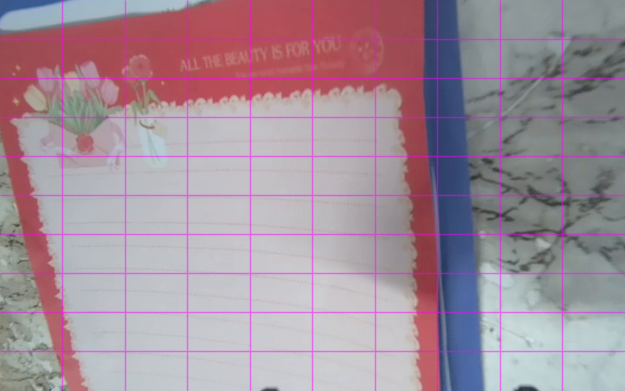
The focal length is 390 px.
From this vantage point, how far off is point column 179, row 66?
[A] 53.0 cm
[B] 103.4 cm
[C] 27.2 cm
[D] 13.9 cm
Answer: [D] 13.9 cm
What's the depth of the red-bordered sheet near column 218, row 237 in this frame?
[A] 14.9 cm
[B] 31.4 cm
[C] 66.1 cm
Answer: [A] 14.9 cm
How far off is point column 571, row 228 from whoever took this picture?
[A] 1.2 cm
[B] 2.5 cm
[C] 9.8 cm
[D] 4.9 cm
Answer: [C] 9.8 cm
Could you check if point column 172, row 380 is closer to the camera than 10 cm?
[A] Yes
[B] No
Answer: [B] No
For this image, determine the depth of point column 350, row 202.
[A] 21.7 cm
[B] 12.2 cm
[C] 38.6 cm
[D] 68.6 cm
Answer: [B] 12.2 cm
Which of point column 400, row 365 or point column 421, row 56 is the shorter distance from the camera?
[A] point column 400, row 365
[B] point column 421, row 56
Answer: [B] point column 421, row 56
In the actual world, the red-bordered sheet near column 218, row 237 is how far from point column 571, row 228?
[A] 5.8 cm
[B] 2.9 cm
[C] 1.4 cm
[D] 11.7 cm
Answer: [D] 11.7 cm
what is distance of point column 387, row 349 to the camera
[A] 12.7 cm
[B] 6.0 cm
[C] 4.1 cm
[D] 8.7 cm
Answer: [A] 12.7 cm
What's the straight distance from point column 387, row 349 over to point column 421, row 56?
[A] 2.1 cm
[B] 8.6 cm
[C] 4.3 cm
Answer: [B] 8.6 cm
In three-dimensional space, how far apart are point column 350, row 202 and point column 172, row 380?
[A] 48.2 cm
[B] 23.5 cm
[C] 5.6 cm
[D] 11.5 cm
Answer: [D] 11.5 cm
